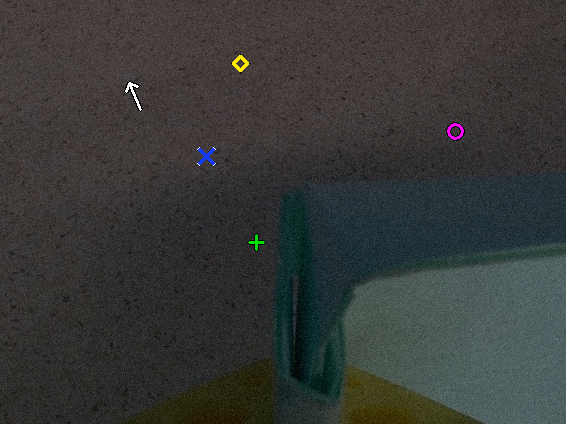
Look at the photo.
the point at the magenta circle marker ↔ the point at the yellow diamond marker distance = 148 mm
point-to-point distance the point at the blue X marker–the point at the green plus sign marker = 61 mm
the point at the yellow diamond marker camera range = 289 mm
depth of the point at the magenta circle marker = 278 mm
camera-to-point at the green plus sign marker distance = 225 mm
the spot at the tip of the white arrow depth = 271 mm
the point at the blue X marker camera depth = 249 mm
